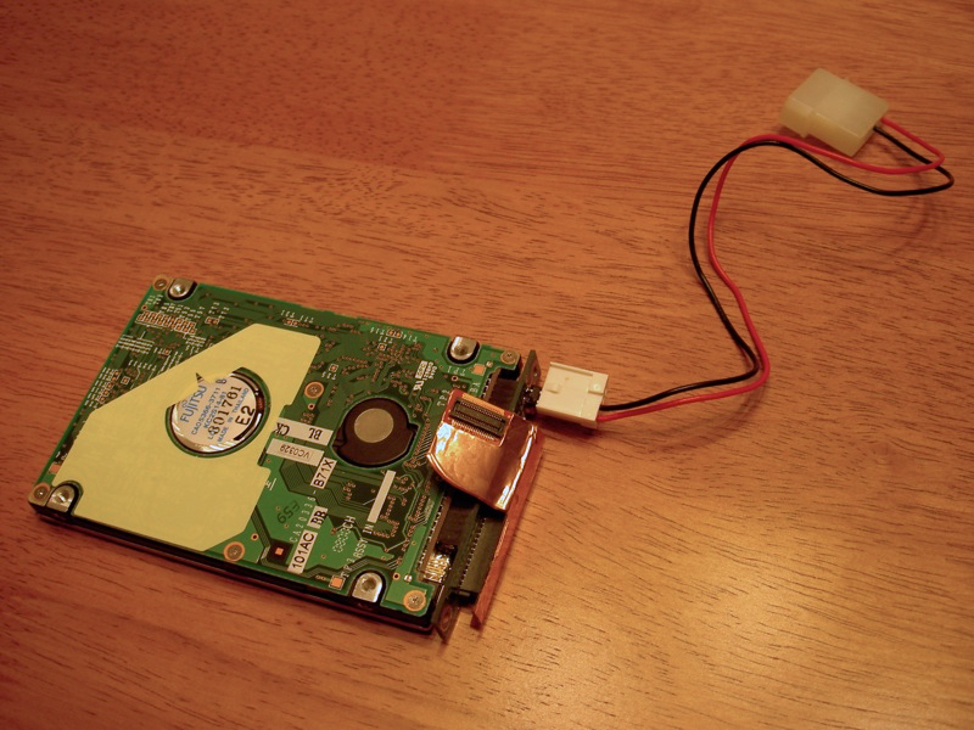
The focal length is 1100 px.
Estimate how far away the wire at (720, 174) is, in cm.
27.3
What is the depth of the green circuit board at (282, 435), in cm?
26.1
